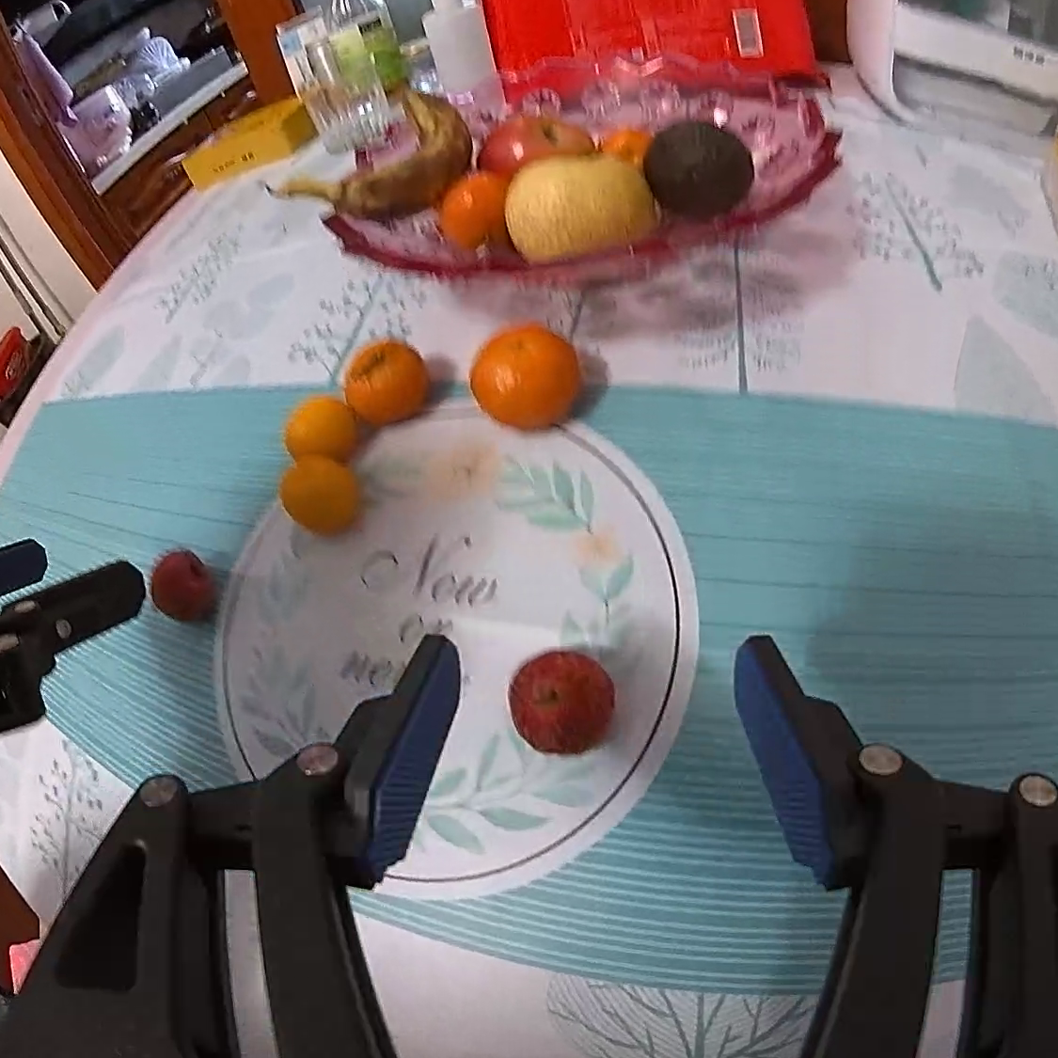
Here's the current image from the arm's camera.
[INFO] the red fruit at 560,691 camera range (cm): 16.0
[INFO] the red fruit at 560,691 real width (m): 0.032
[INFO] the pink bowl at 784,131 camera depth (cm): 26.5
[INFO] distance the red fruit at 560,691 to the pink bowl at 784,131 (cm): 30.7
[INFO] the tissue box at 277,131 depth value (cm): 46.9
